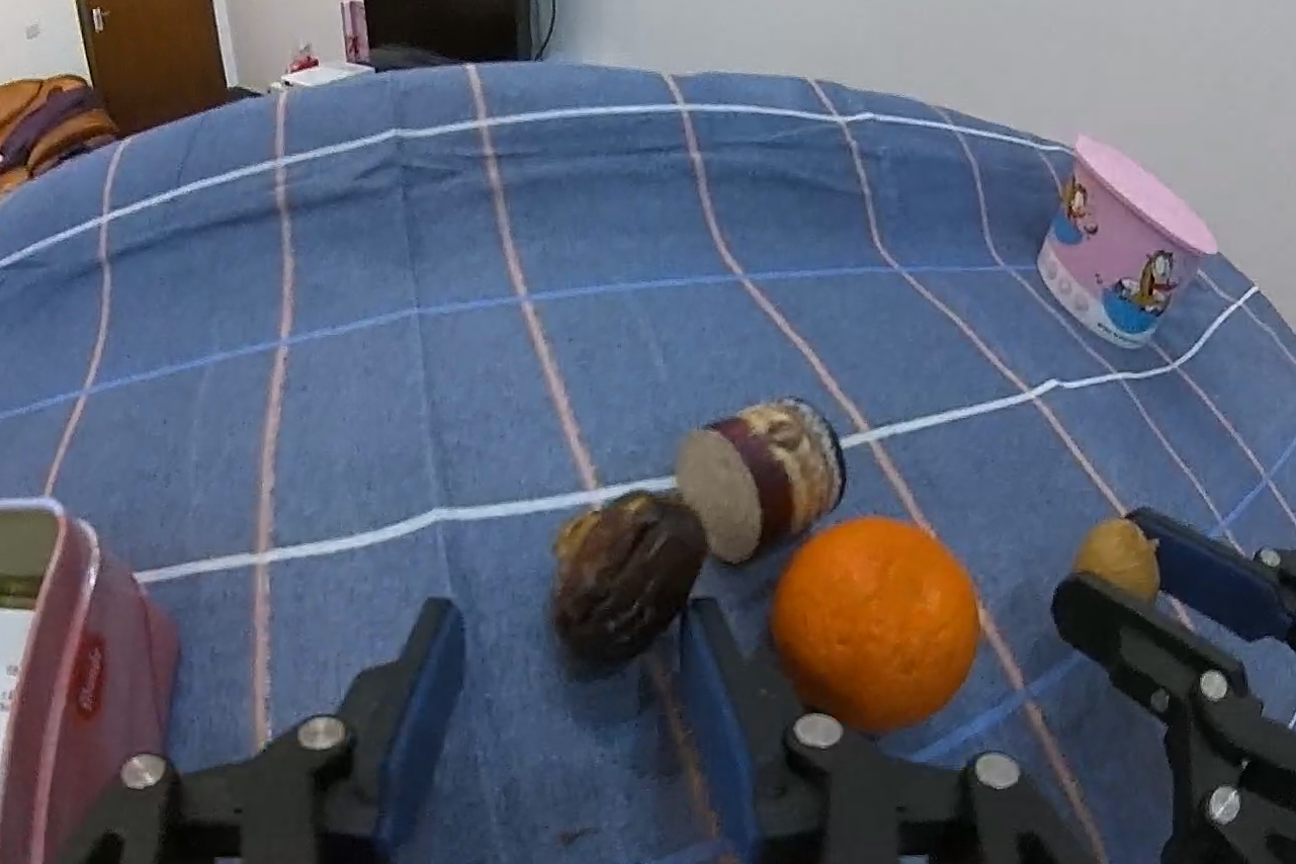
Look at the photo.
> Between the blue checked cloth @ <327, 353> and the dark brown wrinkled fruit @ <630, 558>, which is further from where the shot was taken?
That would be the blue checked cloth.
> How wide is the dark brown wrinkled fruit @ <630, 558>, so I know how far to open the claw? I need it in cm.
Somewhere near 3.3cm.
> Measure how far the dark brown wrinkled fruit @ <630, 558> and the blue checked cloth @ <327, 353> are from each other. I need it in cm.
About 14.0cm apart.
